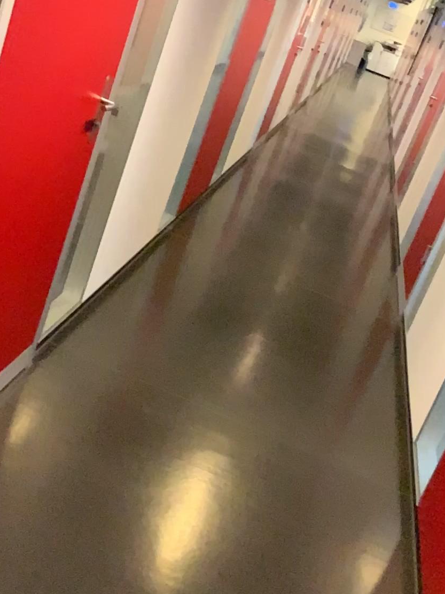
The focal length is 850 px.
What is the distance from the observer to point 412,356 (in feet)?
13.5

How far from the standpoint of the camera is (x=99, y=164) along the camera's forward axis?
128 inches

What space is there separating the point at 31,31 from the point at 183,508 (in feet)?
4.97

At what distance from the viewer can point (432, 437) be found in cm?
308

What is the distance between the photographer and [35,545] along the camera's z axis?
7.62 feet

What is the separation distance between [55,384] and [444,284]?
6.43 ft

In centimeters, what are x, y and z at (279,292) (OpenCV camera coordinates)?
(32, -3, 477)

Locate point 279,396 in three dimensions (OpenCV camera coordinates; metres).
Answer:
(0.25, 0.42, 3.67)

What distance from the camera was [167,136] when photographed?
13.6 feet

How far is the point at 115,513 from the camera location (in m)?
2.57

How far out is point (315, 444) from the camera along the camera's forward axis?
340 centimetres

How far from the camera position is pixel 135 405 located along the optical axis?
318cm

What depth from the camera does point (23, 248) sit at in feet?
8.70

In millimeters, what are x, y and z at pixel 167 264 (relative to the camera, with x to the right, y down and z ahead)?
(-299, -179, 4637)
